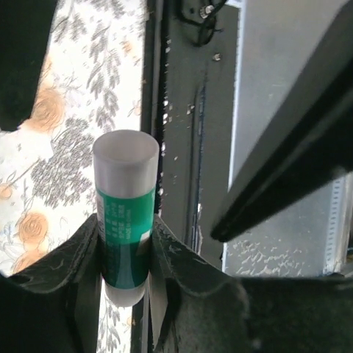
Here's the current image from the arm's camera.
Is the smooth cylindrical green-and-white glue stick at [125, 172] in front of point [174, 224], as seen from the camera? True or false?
True.
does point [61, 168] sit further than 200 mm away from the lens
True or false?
True.
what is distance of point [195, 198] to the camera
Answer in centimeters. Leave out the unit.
40.5
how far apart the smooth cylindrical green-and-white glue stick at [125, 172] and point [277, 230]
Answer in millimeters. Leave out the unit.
508
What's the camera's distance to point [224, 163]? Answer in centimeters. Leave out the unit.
43.4
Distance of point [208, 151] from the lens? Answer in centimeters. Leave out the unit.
41.1
